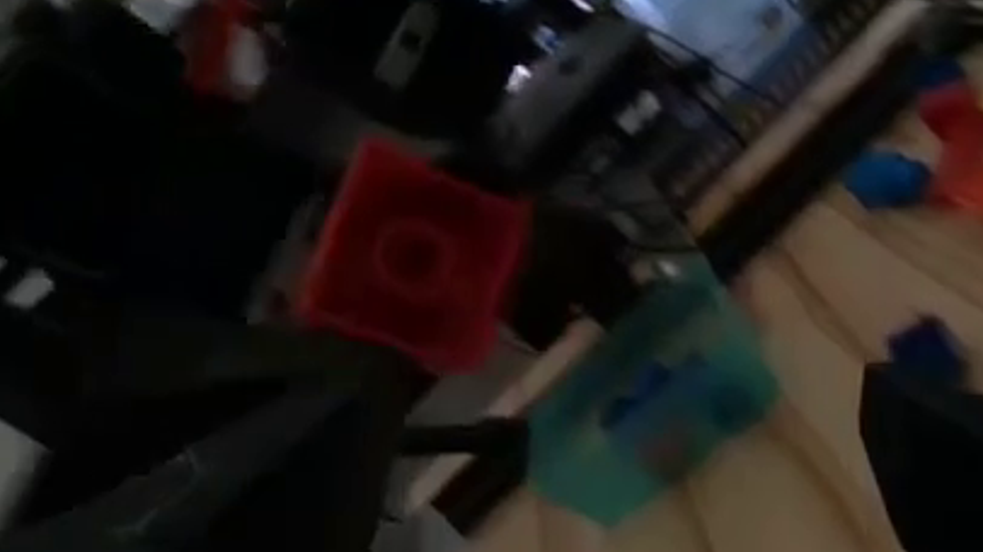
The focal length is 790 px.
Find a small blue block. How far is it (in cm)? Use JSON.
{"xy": [887, 177], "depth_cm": 54.7}
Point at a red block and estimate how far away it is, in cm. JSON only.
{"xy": [415, 262], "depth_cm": 13.3}
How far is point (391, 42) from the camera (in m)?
0.21
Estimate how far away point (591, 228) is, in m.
0.66
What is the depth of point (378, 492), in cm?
9.8
